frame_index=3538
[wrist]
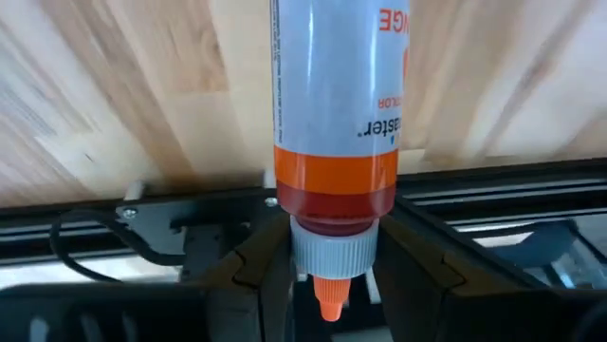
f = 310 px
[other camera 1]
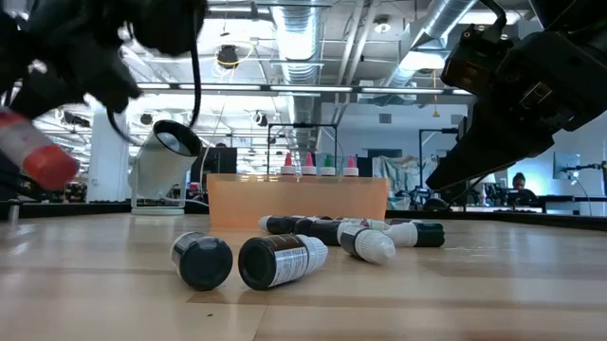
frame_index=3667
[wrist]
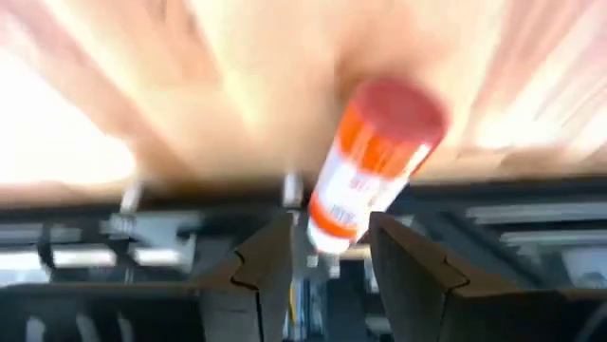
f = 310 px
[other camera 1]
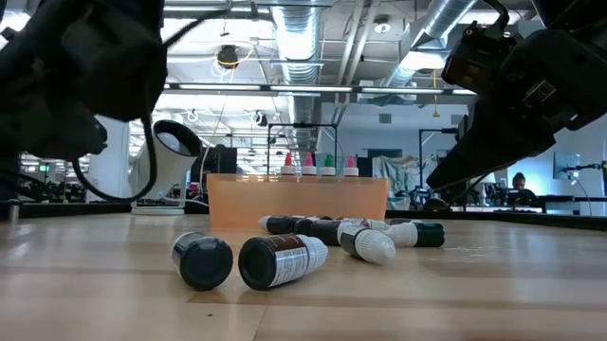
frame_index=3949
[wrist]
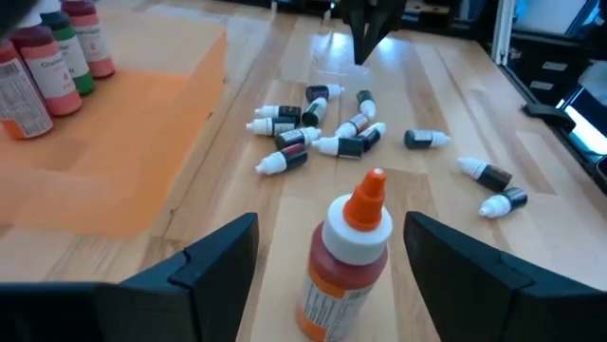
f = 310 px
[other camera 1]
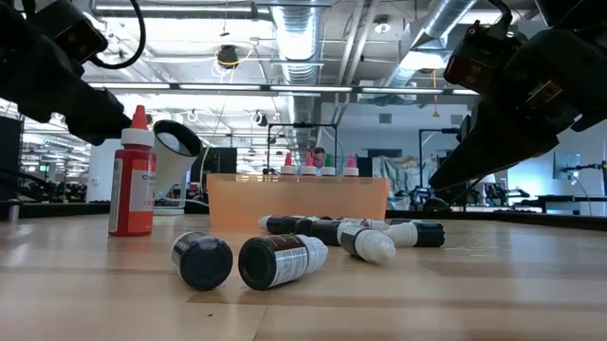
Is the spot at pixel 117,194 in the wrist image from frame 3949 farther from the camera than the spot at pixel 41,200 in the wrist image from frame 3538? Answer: no
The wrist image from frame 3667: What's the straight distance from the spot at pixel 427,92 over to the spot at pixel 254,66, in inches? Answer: 2.8
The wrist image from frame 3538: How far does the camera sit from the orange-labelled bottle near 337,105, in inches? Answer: 2.8
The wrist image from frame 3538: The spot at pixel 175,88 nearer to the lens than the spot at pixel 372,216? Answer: no
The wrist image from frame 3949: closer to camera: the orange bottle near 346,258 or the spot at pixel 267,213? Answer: orange bottle near 346,258
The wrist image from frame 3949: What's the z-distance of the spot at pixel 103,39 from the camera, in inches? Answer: 13.3
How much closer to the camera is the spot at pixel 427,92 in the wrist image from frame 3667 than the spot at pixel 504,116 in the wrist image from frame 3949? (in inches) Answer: 10.9
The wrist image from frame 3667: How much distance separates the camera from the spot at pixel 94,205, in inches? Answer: 9.1
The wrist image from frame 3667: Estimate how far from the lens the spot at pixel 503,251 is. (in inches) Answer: 6.7
